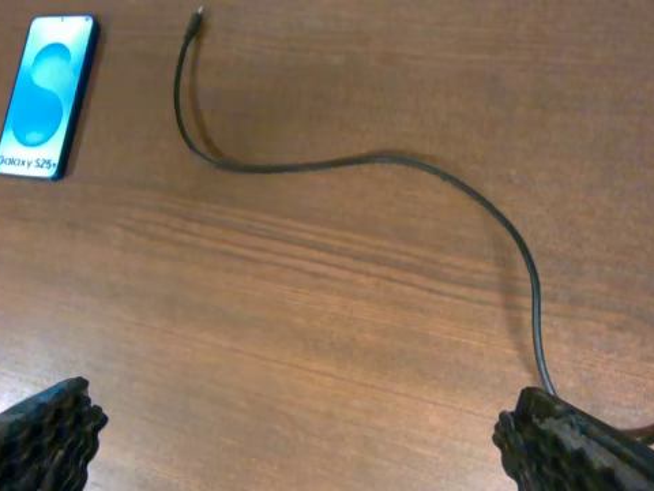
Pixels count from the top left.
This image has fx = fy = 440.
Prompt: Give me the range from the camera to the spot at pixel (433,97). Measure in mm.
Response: 336 mm

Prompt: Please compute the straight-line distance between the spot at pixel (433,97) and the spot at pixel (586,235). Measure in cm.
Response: 14.3 cm

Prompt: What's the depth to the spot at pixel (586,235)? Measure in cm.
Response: 30.0 cm

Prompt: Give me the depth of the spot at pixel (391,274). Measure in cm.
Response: 31.8 cm

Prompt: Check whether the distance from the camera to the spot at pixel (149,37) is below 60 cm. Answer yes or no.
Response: yes

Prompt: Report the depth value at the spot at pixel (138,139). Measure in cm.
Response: 37.6 cm

